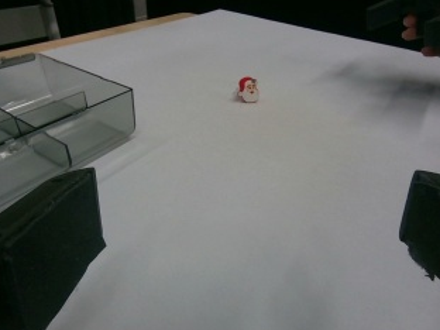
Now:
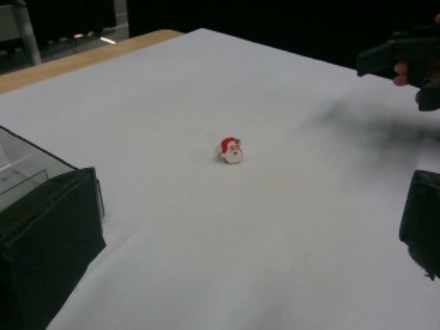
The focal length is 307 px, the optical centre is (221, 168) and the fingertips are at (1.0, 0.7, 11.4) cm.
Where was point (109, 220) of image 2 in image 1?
[138, 136]
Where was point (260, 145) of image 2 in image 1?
[275, 92]
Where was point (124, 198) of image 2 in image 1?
[152, 122]
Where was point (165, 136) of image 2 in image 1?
[187, 82]
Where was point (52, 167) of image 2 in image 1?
[92, 86]
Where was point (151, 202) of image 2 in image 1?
[175, 125]
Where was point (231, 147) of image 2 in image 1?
[247, 86]
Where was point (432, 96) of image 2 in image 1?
[436, 32]
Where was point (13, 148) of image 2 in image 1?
[56, 77]
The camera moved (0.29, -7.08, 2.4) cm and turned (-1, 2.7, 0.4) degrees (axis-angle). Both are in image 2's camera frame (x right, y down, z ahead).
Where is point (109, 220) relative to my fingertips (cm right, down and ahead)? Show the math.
Match in image 1: (138, 136)
Lens distortion: small
Without the rotation = (138, 136) rotated by (1, -2.7, -0.4) degrees = (122, 131)
Parallax in y = 131 - 220 = -89 px
Pixels from centre = 131 - 168 = -37 px
Depth = (focal length × move down - pixels from centre × move ahead) / parallax = (307 × (-7.08) - (-37) × 2.4) / (-89) = (-2173.56 - (-88.8)) / (-89) = -2084.76 / (-89) = 23.4 cm
Right of the camera = (x - centre x) × depth / focal length = (109 - 221) × 23.4 / 307 = -8.5 cm
Down from the camera = (y - centre y) × depth / focal length = (220 - 168) × 23.4 / 307 = 4.0 cm
Offset = (right, down, depth) - fingertips = (-8.5, 4.0, 23.4) - (1.0, 0.7, 11.4) = (-9.5, 3.3, 12.0) cm
Between the fingers? no
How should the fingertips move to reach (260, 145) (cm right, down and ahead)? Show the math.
Match in image 1: (275, 92)
Lens distortion: small
Without the rotation = (275, 92) rotated by (1, -2.7, -0.4) degrees = (260, 87)
Parallax in y = 87 - 145 = -58 px
Pixels from centre = 87 - 168 = -81 px
Depth = (focal length × move down - pixels from centre × move ahead) / parallax = (307 × (-7.08) - (-81) × 2.4) / (-58) = (-2173.56 - (-194.4)) / (-58) = -1979.16 / (-58) = 34.1 cm
Right of the camera = (x - centre x) × depth / focal length = (260 - 221) × 34.1 / 307 = 4.3 cm
Down from the camera = (y - centre y) × depth / focal length = (145 - 168) × 34.1 / 307 = -2.6 cm
Offset = (right, down, depth) - fingertips = (4.3, -2.6, 34.1) - (1.0, 0.7, 11.4) = (3.3, -3.3, 22.7) cm
Between the fingers? no
